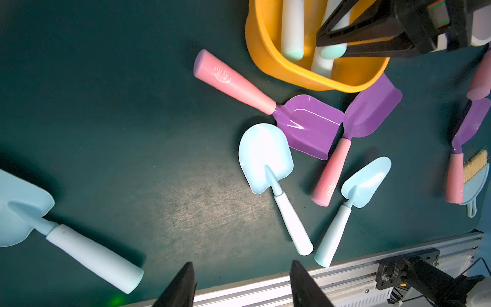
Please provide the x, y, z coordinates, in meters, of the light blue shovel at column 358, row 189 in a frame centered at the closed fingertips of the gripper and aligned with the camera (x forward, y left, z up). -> (0.209, -0.205, 0.004)
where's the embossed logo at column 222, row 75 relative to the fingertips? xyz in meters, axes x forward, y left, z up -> (0.081, 0.021, 0.133)
